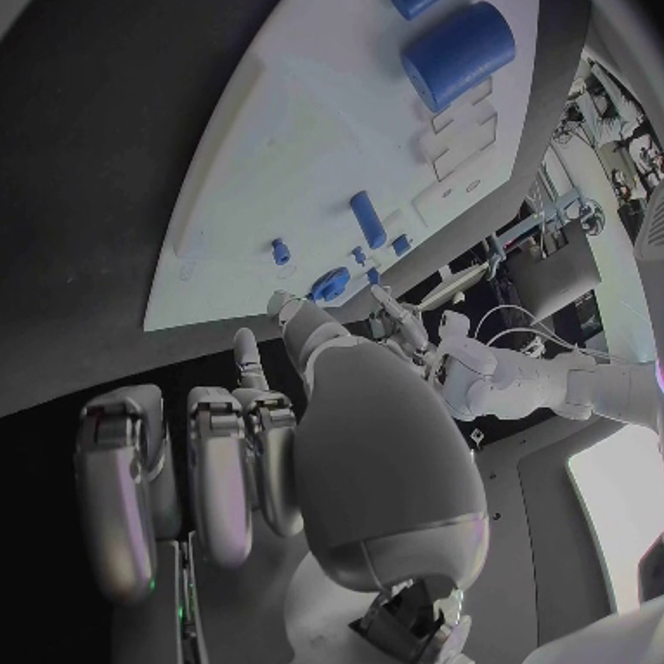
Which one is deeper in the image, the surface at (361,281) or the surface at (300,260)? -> surface at (361,281)
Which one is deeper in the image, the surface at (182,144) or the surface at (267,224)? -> surface at (267,224)
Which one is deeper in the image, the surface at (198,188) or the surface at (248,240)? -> surface at (248,240)
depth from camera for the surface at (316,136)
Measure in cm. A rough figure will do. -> 11
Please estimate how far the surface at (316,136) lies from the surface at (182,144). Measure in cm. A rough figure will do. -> 7
